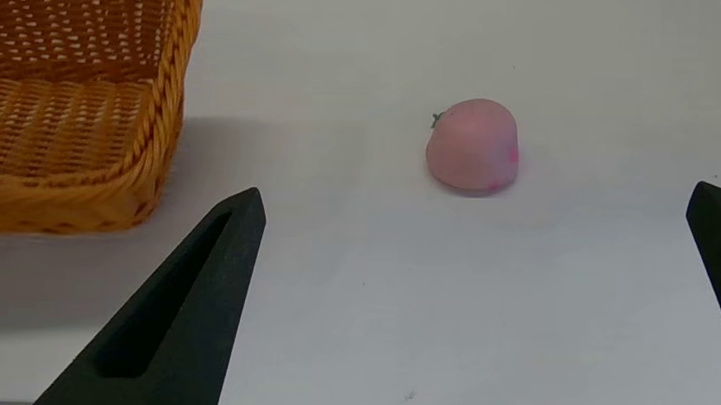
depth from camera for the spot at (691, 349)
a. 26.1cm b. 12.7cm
a.
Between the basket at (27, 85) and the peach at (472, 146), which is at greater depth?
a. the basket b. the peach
a.
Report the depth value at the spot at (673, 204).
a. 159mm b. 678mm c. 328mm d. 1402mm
c.
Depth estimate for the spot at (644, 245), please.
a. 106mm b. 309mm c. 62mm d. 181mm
b.
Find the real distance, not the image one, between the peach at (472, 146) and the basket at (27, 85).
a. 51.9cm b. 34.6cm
b.
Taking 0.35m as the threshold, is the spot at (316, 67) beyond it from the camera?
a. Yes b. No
a.
